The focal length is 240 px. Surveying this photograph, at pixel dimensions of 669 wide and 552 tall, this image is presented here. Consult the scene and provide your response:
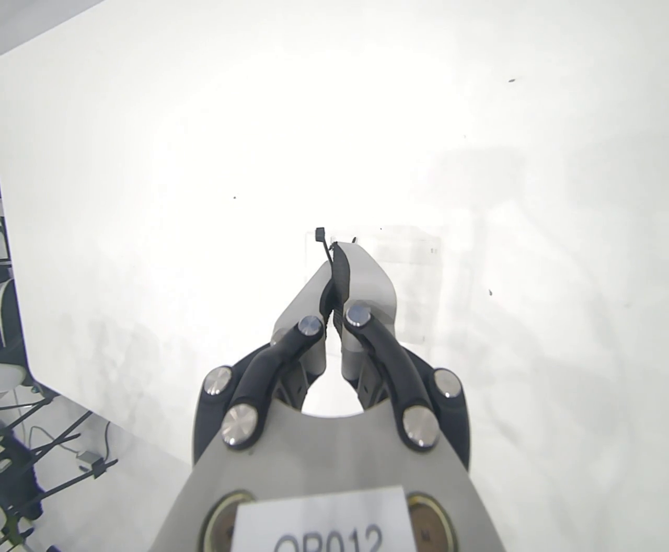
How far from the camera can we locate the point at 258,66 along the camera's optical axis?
0.686 ft

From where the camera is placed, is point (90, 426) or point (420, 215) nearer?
point (420, 215)

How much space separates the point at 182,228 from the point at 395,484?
32.0cm

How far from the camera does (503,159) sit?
0.16 m

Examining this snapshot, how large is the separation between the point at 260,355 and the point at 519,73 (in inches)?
8.64

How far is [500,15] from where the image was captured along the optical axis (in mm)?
150

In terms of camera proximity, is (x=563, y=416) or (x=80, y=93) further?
(x=80, y=93)

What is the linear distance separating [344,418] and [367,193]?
16.7 cm

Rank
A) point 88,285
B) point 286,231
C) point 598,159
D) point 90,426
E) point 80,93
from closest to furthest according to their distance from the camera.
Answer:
point 598,159 → point 286,231 → point 80,93 → point 88,285 → point 90,426

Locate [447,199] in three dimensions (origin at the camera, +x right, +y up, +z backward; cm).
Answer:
(7.2, 4.4, -17.5)

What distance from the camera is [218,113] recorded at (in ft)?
0.76

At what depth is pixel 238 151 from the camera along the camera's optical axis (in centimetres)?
23.2

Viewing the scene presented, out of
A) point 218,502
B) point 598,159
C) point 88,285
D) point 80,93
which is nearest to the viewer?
point 218,502

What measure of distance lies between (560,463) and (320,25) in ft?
1.23

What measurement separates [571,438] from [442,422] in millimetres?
181

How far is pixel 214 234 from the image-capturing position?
261 mm

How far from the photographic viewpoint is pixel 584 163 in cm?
14.6

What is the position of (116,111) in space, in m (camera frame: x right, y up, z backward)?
(-0.278, 0.174, -0.275)

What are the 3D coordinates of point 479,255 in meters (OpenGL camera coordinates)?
(0.094, 0.002, -0.171)

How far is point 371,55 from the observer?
178 mm

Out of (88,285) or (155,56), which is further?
(88,285)

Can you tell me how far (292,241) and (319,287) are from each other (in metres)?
0.13

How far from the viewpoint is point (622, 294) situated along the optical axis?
0.474 ft
